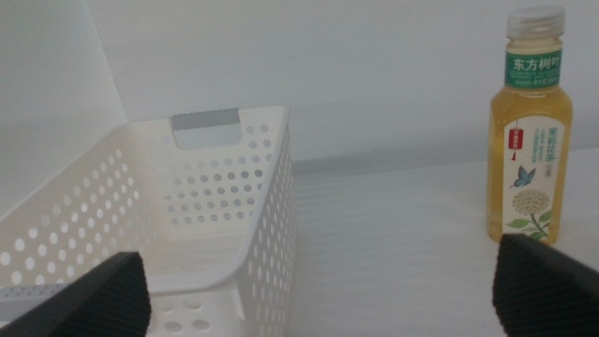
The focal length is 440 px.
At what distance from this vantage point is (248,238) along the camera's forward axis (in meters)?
0.25

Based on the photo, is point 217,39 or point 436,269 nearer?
point 436,269

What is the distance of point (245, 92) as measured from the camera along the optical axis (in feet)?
1.96

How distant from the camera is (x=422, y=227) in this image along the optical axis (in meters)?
0.46

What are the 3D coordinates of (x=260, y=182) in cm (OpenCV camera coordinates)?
(-4.2, 1.5, 47.8)

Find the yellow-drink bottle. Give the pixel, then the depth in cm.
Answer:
[528,138], 35.9 cm

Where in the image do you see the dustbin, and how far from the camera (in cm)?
(234, 187), 48.4 cm

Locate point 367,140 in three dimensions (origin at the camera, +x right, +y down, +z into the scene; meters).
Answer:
(0.095, -0.040, 0.619)

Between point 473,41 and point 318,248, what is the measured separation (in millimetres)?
322

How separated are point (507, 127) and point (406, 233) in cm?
15.3

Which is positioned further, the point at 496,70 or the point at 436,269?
the point at 496,70

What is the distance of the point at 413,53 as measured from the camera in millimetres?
561

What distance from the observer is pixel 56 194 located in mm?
359

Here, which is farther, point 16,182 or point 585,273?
point 16,182

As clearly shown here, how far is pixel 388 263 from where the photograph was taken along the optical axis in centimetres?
42.4

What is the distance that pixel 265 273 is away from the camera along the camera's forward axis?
0.30 m

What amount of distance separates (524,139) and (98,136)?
0.54 m

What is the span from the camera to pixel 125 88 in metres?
0.61

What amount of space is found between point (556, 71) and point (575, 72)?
0.26m
